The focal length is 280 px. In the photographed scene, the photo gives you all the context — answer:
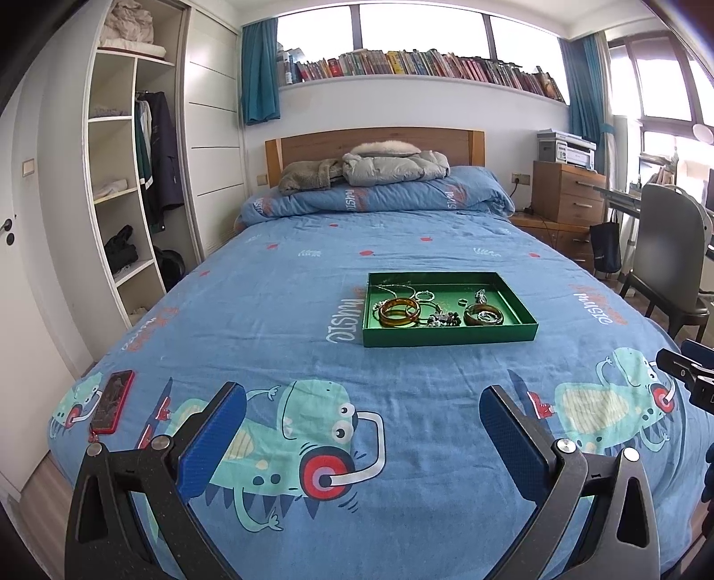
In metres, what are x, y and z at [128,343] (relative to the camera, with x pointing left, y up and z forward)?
(0.568, -0.096, 0.481)

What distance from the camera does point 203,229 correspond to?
137.1cm

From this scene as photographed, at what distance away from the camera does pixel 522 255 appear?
0.783m

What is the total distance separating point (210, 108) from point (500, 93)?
2.024 metres

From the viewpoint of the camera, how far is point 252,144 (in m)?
1.705

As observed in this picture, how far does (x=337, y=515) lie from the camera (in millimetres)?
214

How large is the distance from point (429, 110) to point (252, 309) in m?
1.821

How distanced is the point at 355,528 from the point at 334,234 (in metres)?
0.975

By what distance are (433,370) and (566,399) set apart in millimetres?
208

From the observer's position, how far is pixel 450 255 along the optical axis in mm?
773

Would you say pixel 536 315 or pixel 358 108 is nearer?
pixel 536 315

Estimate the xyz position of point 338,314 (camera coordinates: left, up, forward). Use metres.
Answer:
(0.048, -0.020, 0.523)

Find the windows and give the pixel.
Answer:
(424, 26)

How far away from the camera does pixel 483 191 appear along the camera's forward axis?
4.397 ft

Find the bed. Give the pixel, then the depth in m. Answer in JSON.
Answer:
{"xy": [267, 312], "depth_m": 0.550}

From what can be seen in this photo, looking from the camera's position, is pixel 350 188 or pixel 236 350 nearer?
pixel 236 350

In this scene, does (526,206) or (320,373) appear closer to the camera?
(320,373)

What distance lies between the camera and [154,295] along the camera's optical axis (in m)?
1.142

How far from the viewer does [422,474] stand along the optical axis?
0.249 m
